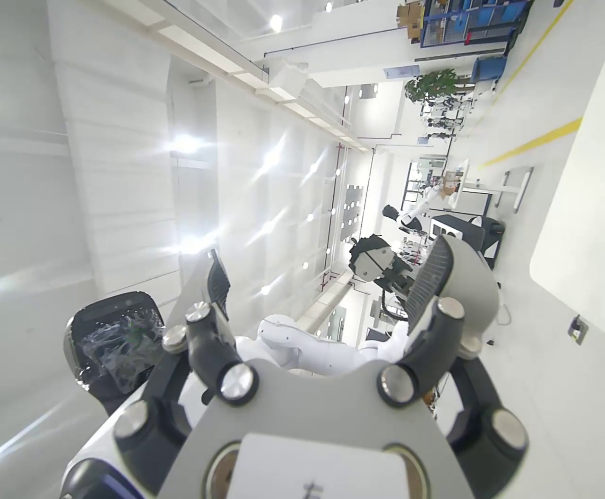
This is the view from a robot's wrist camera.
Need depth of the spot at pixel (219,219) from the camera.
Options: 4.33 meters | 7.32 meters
4.33 meters
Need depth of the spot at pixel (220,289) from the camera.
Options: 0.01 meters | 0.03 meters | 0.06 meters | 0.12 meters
0.12 meters
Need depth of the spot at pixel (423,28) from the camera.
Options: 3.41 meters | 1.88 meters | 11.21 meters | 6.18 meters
3.41 meters
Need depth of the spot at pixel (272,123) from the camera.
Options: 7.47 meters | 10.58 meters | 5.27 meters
5.27 meters
